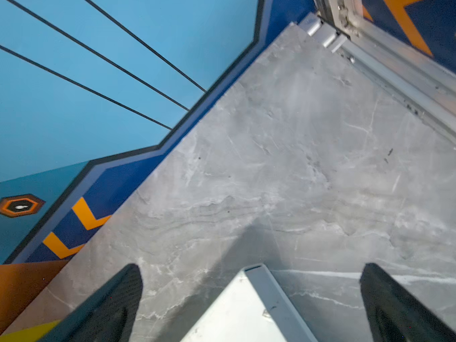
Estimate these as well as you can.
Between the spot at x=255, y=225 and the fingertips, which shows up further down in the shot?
the fingertips
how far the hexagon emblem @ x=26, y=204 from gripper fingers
about 14.0 inches
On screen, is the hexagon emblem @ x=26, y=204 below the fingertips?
no
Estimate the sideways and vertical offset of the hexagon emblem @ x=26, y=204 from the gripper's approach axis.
left 11.4 inches, then down 4.3 inches
